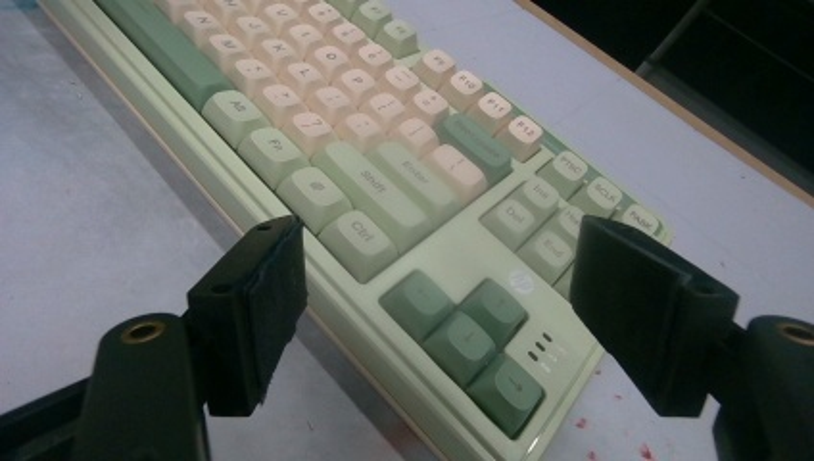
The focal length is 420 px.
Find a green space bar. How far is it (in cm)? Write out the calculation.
Position in the image: (154, 33)
Edges: (149, 58), (179, 30)
Size in the image = √((179 − 149)² + (58 − 30)²) = 41 px
Real size ≈ 1.7 cm
Depth = focal length × real size ÷ size in the image = 420 × 1.7 ÷ 41 = 17.4 cm
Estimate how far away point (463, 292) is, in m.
0.145
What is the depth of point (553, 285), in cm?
15.9
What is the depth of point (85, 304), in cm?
12.5
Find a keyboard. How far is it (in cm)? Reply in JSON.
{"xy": [323, 120], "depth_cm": 17.3}
